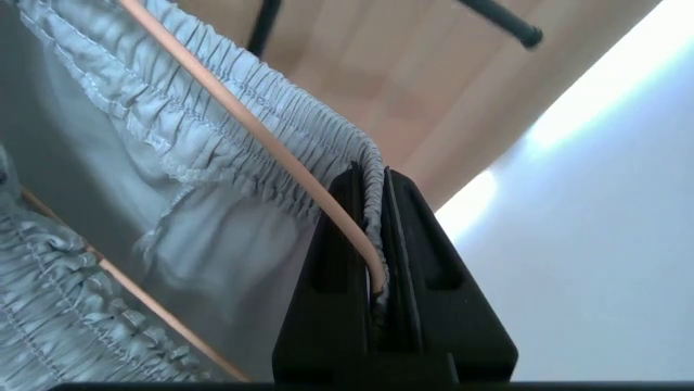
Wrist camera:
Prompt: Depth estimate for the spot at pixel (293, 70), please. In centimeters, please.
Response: 83.1 centimeters

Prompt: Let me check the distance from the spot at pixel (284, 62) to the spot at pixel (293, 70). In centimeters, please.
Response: 3.1 centimeters

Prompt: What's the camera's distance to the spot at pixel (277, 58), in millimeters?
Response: 790 millimeters

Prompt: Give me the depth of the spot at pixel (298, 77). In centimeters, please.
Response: 85.0 centimeters

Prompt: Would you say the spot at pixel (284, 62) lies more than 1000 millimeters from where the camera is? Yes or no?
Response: no

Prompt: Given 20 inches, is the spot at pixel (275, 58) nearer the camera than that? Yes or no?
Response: no

